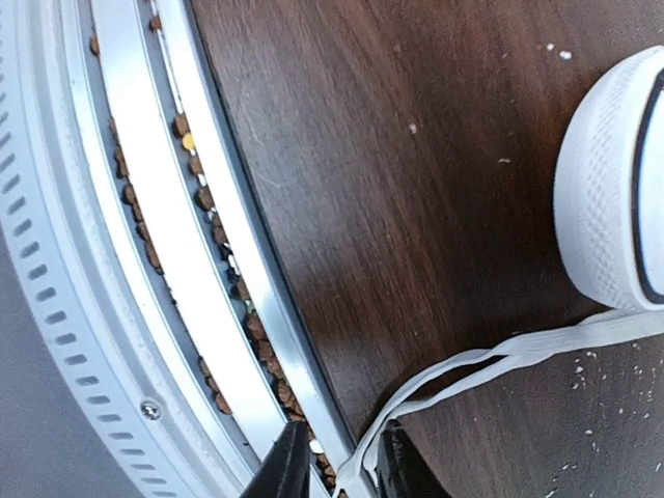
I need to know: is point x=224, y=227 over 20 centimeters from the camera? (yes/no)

no

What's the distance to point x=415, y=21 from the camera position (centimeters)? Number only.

10.0

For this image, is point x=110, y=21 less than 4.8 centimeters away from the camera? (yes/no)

no

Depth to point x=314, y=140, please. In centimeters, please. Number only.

11.0

